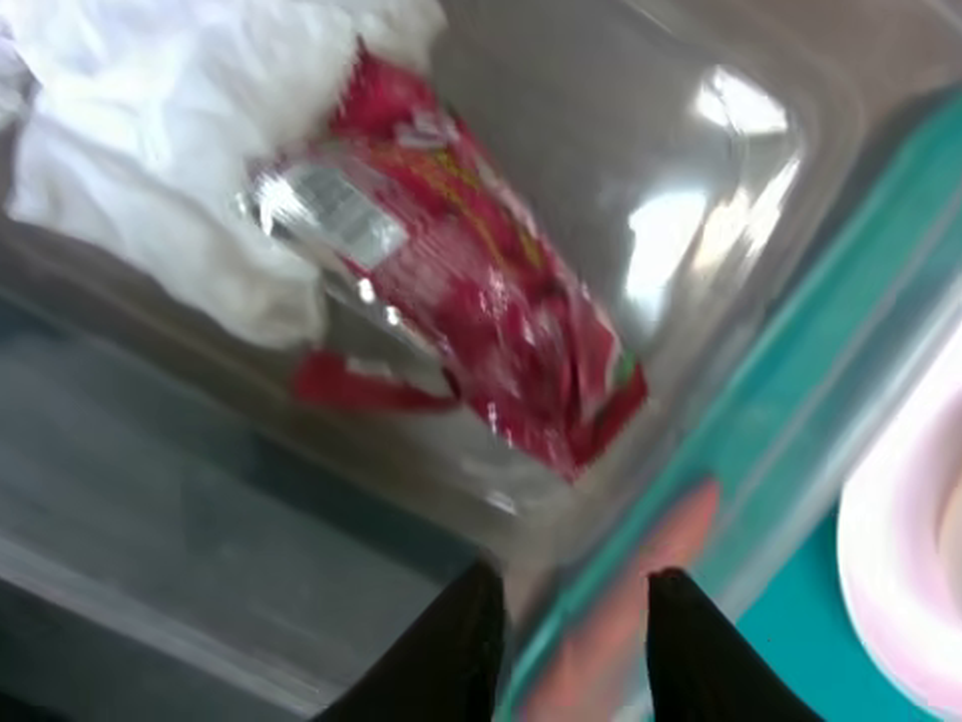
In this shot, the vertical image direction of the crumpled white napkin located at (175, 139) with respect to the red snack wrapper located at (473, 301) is up.
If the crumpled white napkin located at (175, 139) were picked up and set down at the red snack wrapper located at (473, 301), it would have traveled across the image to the right.
